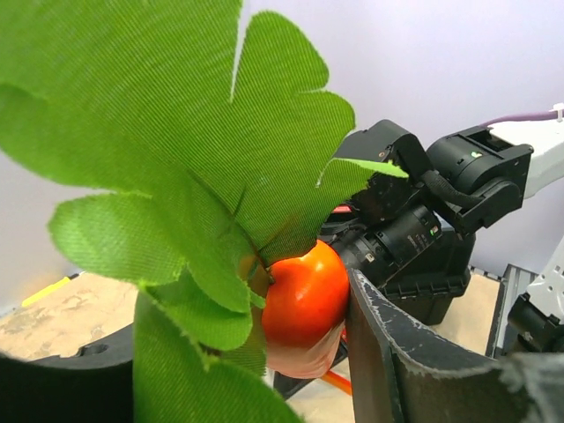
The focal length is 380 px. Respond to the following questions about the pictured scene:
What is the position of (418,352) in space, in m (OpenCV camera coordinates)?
(0.026, 0.026, 0.070)

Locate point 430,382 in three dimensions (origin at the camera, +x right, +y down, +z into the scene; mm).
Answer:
(18, 20, 44)

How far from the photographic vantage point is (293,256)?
0.356 feet

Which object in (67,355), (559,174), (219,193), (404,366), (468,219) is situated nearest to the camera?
(404,366)

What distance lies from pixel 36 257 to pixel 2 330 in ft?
0.413

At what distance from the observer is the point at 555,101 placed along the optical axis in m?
0.648

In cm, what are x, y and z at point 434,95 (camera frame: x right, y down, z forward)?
(31.5, -24.0, 76.5)

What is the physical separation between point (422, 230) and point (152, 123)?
0.925 ft

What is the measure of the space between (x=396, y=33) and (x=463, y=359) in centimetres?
82.4

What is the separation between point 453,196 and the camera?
29.1cm

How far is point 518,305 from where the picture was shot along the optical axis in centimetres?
52.8

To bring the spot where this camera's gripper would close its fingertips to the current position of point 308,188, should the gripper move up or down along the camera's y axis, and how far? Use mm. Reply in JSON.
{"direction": "up", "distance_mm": 31}

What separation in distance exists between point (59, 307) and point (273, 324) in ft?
2.262

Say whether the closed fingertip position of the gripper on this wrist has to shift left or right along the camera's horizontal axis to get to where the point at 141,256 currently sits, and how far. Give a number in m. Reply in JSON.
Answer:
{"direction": "left", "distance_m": 0.024}

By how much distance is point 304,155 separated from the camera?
0.083m

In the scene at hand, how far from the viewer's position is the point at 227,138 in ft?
0.245

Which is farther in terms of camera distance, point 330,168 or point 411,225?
point 411,225

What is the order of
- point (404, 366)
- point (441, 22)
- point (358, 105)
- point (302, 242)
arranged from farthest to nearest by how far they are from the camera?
point (358, 105) > point (441, 22) > point (302, 242) > point (404, 366)

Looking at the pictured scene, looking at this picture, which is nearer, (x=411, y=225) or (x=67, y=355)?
(x=411, y=225)

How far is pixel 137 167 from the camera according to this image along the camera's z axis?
0.065 metres

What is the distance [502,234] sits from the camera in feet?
2.617

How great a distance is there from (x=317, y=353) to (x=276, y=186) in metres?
0.061

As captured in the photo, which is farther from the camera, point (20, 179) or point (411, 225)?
point (20, 179)

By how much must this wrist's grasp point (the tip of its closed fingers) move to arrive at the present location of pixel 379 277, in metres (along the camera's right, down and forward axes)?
(0.079, 0.030, 0.166)

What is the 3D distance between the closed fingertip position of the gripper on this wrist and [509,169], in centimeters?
24.0

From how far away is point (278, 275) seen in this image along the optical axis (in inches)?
4.50
